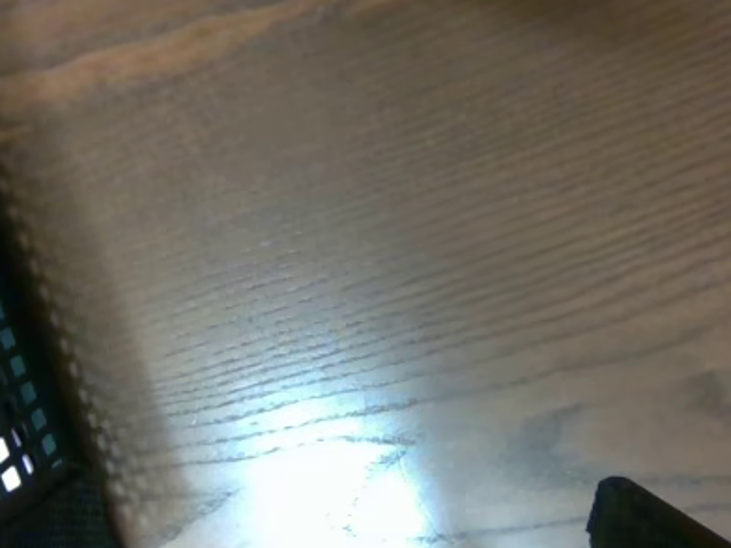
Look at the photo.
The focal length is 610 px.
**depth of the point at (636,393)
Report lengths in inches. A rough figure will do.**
10 inches

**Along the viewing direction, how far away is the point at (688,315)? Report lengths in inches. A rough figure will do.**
10 inches

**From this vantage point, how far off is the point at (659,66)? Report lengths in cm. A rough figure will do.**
24 centimetres

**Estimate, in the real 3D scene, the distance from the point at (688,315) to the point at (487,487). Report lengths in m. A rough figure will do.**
0.11 metres

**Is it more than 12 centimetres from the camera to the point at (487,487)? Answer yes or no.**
Yes

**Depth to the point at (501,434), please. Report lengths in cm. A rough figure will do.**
27 centimetres

